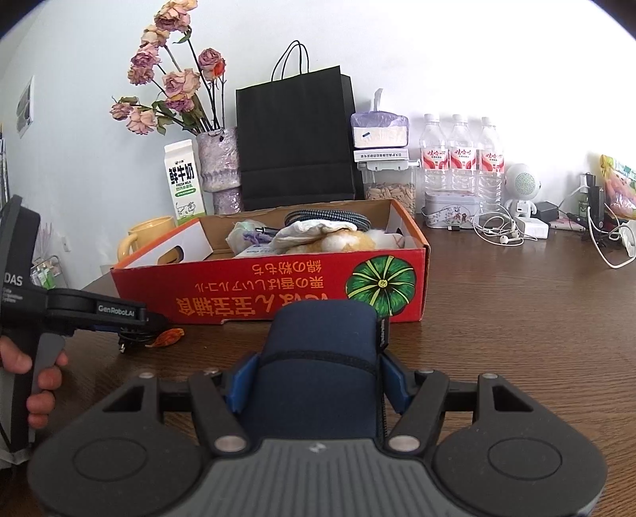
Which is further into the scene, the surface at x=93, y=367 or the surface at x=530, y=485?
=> the surface at x=93, y=367
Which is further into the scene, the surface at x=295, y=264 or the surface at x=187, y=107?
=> the surface at x=187, y=107
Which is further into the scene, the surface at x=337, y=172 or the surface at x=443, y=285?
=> the surface at x=337, y=172
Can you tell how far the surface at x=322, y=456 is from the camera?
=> 0.051 metres
